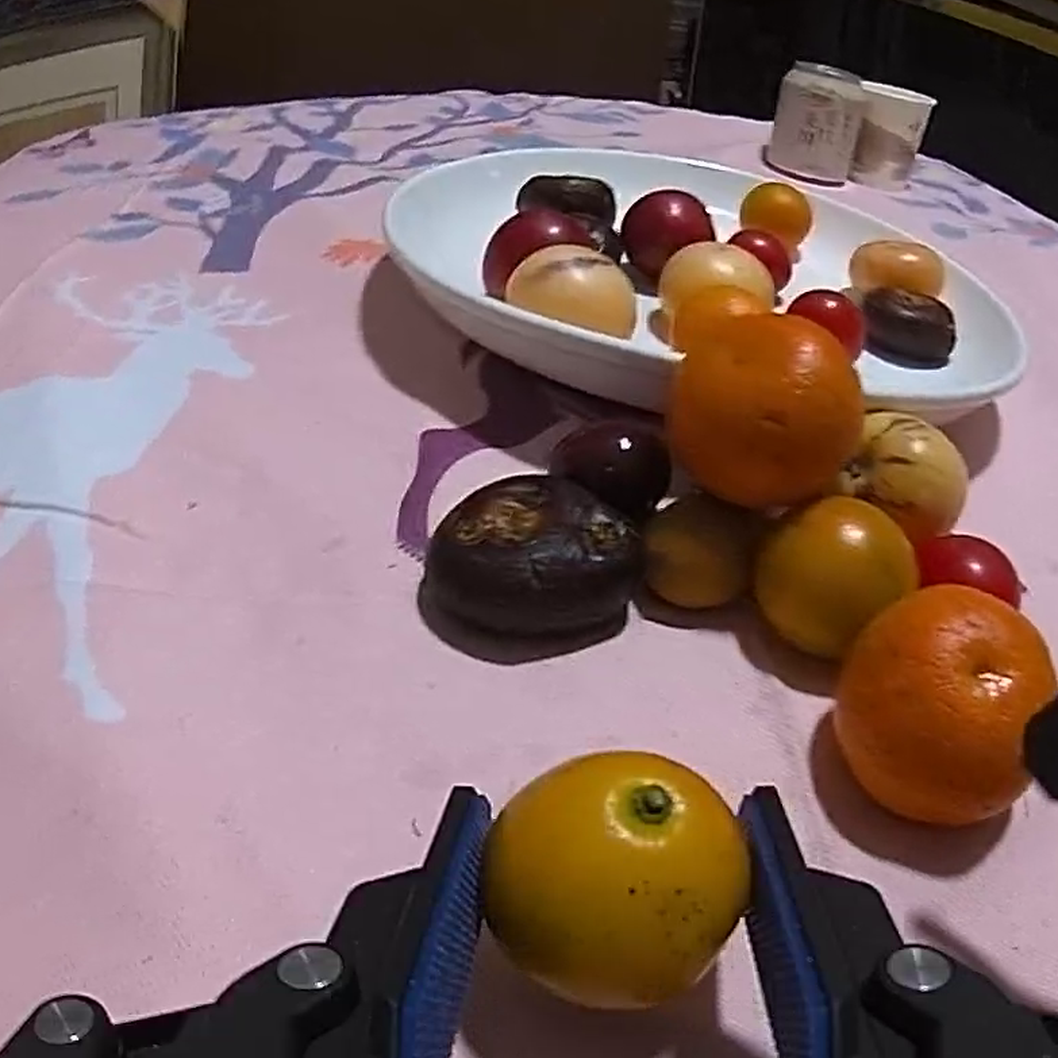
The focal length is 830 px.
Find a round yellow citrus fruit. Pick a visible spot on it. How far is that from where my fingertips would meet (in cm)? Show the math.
Where the fingertips would meet: at (610, 825), depth ≈ 13.1 cm
Round yellow citrus fruit: at (619, 861), depth ≈ 9.6 cm
Ahead = object depth - fingertip depth = 9.6 - 13.1 = -3.5 cm
Right of the fingertips ≈ 0.1 cm
Down from the fingertips ≈ -0.5 cm
Straight-line distance = √(ahead² + right² + down²) = √((-3.5)² + 0.1² + (-0.5)²) = 3.5 cm
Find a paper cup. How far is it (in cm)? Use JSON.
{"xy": [896, 116], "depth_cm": 53.8}
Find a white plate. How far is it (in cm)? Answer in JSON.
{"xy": [438, 220], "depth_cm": 31.0}
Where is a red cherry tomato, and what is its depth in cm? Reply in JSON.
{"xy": [972, 562], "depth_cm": 19.1}
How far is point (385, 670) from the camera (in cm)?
17.1
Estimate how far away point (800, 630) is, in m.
0.18
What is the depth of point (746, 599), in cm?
20.1
